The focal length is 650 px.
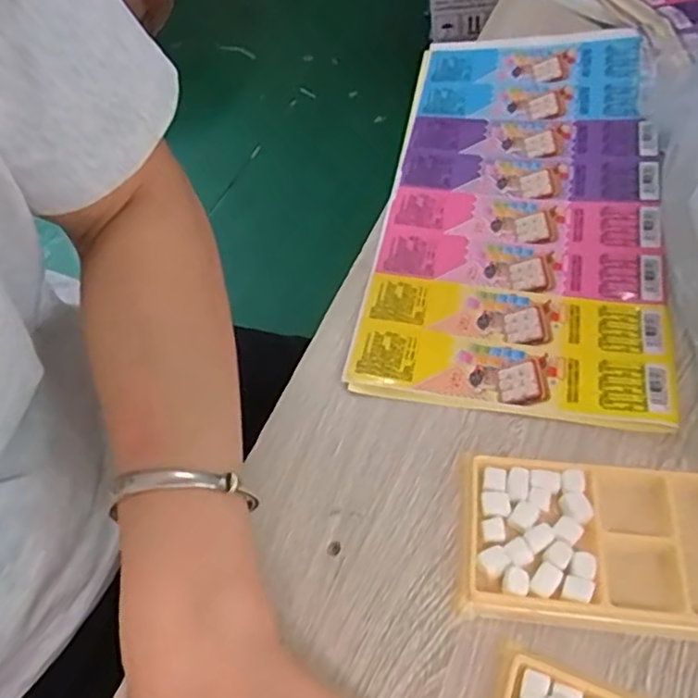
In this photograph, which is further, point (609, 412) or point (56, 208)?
point (609, 412)

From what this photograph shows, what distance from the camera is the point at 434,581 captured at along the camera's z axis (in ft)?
0.985

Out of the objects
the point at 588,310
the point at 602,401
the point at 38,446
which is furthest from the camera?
the point at 588,310

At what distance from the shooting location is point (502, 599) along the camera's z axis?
285mm

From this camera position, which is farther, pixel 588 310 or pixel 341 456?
pixel 588 310

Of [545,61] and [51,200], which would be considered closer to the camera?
[51,200]

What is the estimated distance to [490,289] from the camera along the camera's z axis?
0.401 m

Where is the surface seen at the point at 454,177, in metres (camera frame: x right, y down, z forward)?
(0.077, -0.124, 0.469)

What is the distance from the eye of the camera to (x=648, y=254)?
40.7cm

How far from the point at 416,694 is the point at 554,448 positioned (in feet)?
0.455

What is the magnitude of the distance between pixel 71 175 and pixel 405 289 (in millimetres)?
205

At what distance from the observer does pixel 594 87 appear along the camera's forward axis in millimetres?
507

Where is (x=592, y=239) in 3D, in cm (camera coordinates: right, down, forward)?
(15.8, -7.1, 42.2)

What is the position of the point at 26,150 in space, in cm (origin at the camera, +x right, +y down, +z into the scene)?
(-12.2, -7.5, 24.6)

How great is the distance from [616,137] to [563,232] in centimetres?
11.4

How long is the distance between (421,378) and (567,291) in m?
0.115

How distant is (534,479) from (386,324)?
0.405ft

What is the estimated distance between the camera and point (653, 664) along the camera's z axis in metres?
0.277

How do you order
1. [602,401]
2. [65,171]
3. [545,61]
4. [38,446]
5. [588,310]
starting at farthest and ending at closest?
[545,61], [588,310], [602,401], [38,446], [65,171]

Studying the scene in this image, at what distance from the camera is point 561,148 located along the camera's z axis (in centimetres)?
47.7

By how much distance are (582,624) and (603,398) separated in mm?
118

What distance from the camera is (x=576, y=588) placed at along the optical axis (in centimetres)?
28.9

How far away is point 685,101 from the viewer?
1.404 ft
